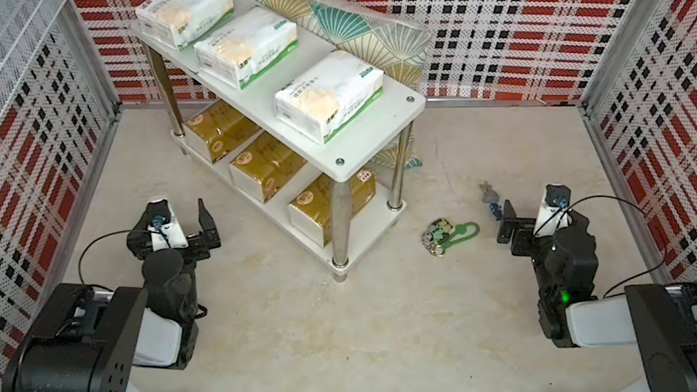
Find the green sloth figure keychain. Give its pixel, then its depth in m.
(440, 234), 0.989 m
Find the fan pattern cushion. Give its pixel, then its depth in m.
(402, 45), 0.808 m
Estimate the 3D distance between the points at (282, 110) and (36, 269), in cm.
63.2
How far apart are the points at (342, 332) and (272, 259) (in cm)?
19.3
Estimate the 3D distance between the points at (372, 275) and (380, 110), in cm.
36.0
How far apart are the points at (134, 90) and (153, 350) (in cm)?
80.9
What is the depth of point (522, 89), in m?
1.264
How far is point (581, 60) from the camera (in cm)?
119.4
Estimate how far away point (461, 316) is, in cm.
90.6
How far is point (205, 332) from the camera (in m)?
0.893
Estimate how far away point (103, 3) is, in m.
1.067
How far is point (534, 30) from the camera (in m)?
1.137
